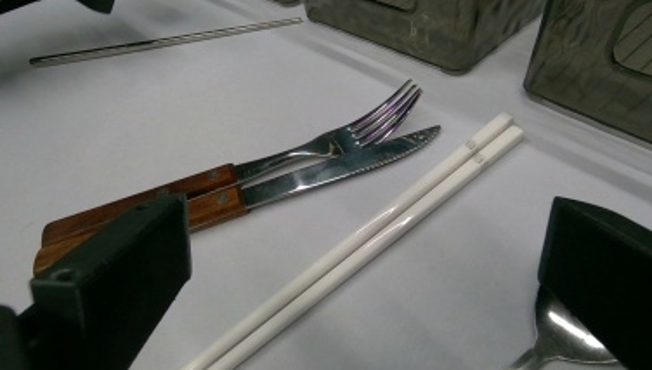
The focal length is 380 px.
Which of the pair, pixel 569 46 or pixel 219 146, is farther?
pixel 219 146

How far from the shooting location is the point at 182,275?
8.4 cm

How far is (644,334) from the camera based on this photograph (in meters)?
0.067

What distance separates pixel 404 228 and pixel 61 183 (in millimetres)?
201

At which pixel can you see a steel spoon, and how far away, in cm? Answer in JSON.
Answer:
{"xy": [555, 336], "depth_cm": 12.6}

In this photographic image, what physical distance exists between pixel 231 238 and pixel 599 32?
0.606 feet

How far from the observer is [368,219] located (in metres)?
0.170

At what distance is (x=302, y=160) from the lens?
200 mm

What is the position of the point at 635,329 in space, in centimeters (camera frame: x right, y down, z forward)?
(5.6, 2.6, 6.8)

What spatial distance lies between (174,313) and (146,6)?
13.95 inches

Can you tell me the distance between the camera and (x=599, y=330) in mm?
76

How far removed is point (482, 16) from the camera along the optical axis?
207mm

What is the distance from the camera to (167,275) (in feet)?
0.254

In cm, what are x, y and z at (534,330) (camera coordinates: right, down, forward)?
(7.2, 5.0, 12.9)

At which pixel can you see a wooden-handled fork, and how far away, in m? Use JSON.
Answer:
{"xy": [375, 117], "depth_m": 0.209}

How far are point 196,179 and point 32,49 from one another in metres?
0.309

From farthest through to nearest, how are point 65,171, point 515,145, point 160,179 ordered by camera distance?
point 65,171
point 160,179
point 515,145

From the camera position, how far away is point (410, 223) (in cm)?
16.5

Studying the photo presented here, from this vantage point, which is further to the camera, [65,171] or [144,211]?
[65,171]
